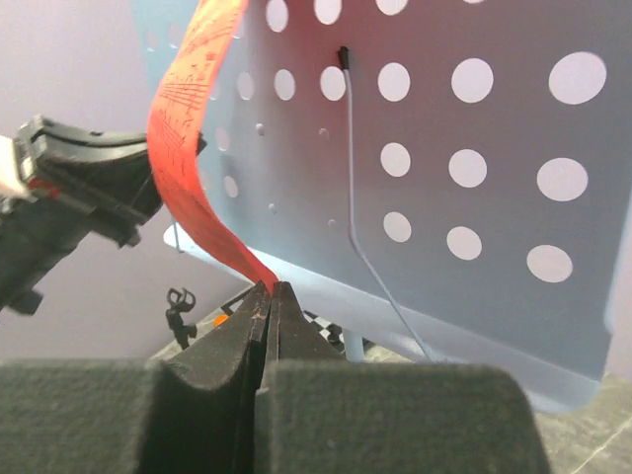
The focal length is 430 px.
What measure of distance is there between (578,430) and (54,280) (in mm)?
900

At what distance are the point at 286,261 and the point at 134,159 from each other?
14.6 centimetres

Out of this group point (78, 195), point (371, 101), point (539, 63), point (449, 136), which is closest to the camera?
point (539, 63)

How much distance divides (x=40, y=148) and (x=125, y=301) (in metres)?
0.663

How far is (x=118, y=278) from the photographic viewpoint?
83.7 cm

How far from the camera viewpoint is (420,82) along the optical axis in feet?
0.723

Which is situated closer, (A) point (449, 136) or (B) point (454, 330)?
(A) point (449, 136)

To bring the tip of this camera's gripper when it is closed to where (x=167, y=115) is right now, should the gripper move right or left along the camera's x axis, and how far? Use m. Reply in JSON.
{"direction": "left", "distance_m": 0.041}

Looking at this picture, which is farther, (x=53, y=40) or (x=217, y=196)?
(x=53, y=40)

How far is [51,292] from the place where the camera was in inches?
29.34

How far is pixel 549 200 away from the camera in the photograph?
0.657 feet

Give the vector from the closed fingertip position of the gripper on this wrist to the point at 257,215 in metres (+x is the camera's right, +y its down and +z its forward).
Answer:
(-0.036, -0.036, 0.221)

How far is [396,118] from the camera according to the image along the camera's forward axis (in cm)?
23.8

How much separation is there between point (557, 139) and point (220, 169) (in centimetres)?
27.2

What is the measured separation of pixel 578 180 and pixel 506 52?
6.3cm

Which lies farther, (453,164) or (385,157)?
(385,157)

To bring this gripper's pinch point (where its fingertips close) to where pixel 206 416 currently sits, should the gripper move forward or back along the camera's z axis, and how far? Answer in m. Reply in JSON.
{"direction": "back", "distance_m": 0.103}

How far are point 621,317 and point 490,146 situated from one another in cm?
64.0

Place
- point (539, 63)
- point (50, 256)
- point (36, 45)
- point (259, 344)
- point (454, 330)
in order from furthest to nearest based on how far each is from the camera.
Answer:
point (36, 45), point (50, 256), point (454, 330), point (539, 63), point (259, 344)

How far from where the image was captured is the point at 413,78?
0.727ft

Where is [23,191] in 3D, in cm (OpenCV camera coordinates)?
(-19.1, -3.0, 26.5)

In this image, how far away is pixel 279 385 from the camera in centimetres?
3.2

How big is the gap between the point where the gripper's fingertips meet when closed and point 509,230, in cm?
13.3

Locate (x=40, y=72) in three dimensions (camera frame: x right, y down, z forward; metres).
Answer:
(-0.432, -0.258, 0.639)

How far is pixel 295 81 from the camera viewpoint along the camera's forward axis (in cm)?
27.8

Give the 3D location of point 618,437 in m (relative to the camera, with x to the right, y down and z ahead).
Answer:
(0.446, 0.297, 0.658)

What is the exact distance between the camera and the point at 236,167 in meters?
0.364
